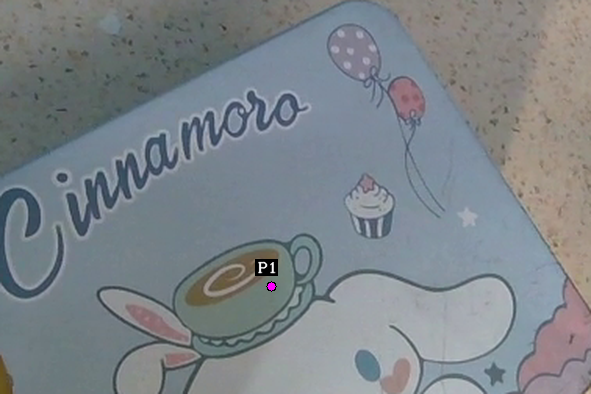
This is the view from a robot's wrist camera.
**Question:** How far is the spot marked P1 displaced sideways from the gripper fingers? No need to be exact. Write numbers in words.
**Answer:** one centimetre left

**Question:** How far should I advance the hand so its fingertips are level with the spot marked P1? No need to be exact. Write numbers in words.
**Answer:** five centimetres

